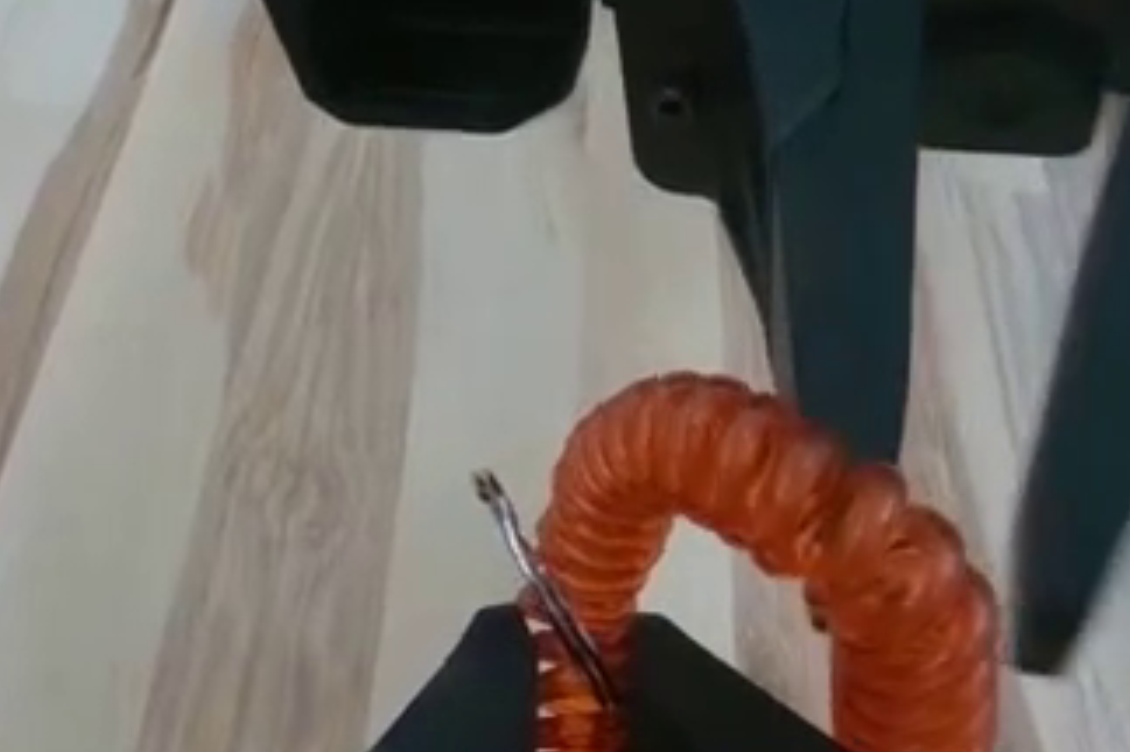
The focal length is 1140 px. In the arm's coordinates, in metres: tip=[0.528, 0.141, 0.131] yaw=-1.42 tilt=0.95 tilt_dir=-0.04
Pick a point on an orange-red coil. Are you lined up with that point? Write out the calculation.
Orange-red coil: pixel (697, 452)
Going straight down, the gripper lands at: (576, 653)
Offset right in the picture: about 0.001 m
Offset up in the picture: about 0.007 m
Picture right, in the arm's axes = (cos(yaw), sin(yaw)) = (cos(-1.42), sin(-1.42)) = (0.150, -0.989)
Picture up, in the arm's axes = (-sin(yaw), cos(yaw)) = (0.989, 0.150)
Move = offset right * picture right + offset up * picture up = 0.001 * (0.150, -0.989) + 0.007 * (0.989, 0.150) = (0.007, 0.000) m
New position = tip + move = (0.528, 0.141) + (0.007, 0.000) = (0.535, 0.141) m
Length of the move = sqrt(0.007^2 + 0.000^2) = 0.007 m
Lined up (within 0.02 m)? 0.007 < 0.02, so yes
